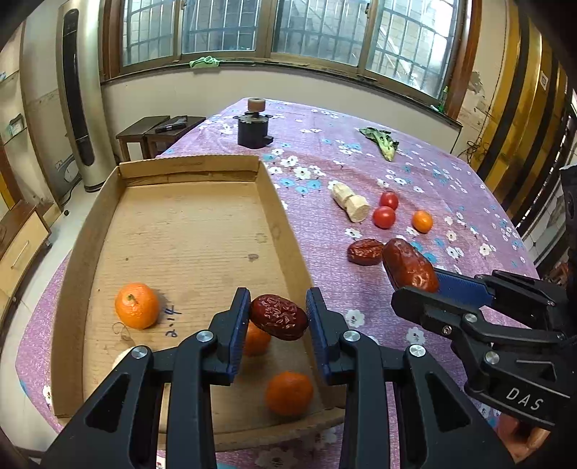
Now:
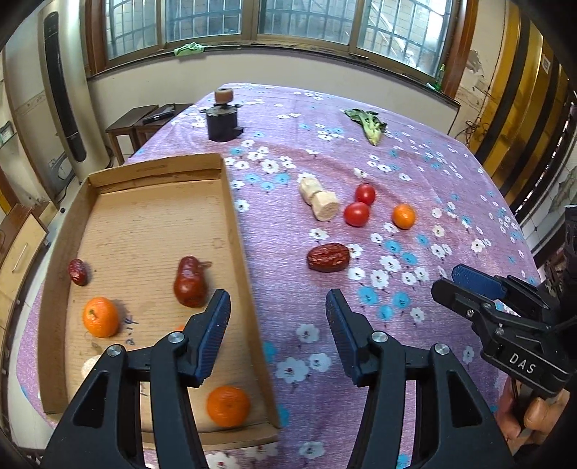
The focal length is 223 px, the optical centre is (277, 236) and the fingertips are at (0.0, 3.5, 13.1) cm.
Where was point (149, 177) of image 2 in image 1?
[184, 173]
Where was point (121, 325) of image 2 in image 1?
[160, 315]
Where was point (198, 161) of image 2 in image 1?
[236, 162]
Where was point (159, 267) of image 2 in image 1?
[202, 257]
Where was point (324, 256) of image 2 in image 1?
[364, 248]
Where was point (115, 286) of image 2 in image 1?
[151, 275]
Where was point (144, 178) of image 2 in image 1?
[178, 174]
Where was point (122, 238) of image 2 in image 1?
[157, 228]
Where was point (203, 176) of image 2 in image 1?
[238, 177]
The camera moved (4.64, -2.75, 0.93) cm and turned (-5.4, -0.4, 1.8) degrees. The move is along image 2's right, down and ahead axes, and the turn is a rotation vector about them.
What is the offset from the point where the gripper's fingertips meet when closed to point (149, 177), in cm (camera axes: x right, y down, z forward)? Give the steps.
Same point in image 1: (184, 173)
Lens distortion: too large to triangulate
Depth by eye ≈ 25.9 cm
Right of the camera ≈ -17.4 cm
Down from the camera ≈ -8.1 cm
From the fingertips = (right, down, depth) - fingertips = (-17.4, -8.1, 25.9) - (0.0, 3.5, 13.1) = (-17.4, -11.6, 12.8) cm
Between the fingers? no
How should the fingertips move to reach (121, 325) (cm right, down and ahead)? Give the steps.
Same point in image 1: (160, 315)
Lens distortion: too large to triangulate
Depth by eye ≈ 15.2 cm
Right of the camera ≈ -14.0 cm
Down from the camera ≈ 7.9 cm
From the fingertips = (right, down, depth) - fingertips = (-14.0, 7.9, 15.2) - (0.0, 3.5, 13.1) = (-14.0, 4.4, 2.1) cm
Between the fingers? no
